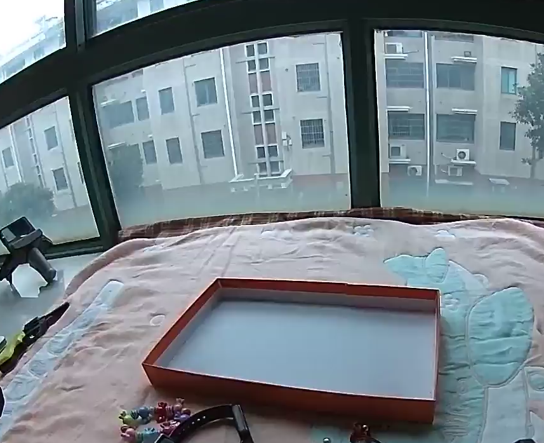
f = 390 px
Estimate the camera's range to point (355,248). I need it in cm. Somewhere near 64.3 centimetres.
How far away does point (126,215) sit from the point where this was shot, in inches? Roughly 36.5 inches.
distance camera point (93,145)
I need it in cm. Looks like 85.2 centimetres.
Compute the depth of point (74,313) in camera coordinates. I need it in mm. Around 591 millimetres.
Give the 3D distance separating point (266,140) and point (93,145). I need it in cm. ~41.3 centimetres
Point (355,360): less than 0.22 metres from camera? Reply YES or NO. NO
